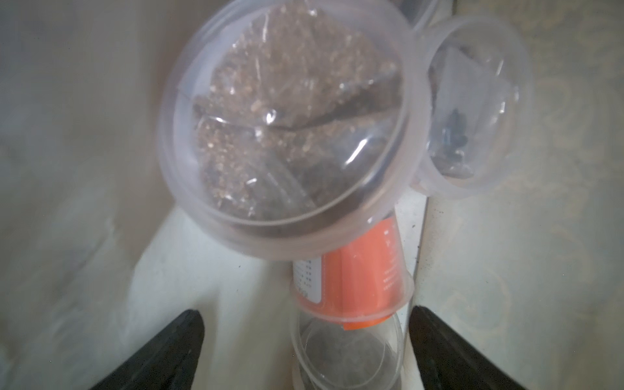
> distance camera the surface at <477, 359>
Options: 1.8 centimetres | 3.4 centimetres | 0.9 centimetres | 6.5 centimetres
6.5 centimetres
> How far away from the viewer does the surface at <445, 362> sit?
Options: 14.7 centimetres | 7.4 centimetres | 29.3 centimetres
7.4 centimetres
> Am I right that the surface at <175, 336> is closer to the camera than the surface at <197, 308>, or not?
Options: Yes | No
Yes
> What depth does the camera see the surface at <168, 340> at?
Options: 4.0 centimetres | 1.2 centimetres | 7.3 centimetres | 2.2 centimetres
7.3 centimetres
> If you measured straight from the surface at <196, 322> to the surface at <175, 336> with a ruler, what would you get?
1.4 centimetres.
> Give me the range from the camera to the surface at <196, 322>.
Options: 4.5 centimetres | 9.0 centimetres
9.0 centimetres
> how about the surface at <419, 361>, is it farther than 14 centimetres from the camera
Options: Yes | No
No
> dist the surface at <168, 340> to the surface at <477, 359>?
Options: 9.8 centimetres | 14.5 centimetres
9.8 centimetres
